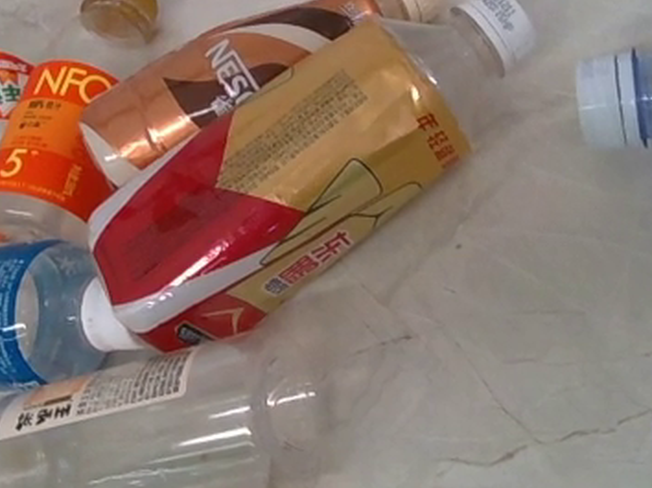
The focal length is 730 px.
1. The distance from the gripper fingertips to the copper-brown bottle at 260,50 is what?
approx. 8.9 inches
